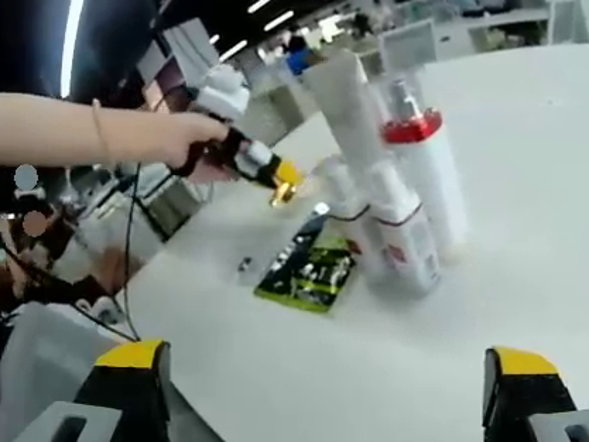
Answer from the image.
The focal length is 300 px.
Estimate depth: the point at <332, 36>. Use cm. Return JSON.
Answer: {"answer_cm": 424.3}
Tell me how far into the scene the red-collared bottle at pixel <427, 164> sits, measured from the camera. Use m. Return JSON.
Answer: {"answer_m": 0.186}
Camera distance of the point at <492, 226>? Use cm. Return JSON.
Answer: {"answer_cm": 23.6}
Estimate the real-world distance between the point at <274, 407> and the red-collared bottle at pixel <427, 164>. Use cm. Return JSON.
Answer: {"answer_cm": 21.6}
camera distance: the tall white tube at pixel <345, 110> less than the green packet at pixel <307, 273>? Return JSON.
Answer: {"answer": true}
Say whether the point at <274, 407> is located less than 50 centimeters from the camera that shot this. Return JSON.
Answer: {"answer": true}
